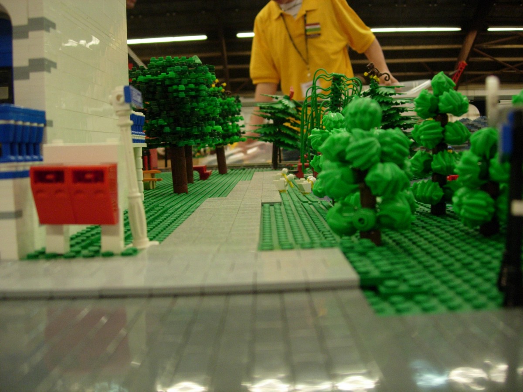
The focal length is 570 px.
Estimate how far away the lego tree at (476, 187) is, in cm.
28.8
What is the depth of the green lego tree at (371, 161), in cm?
27.0
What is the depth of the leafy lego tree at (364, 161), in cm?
27.0
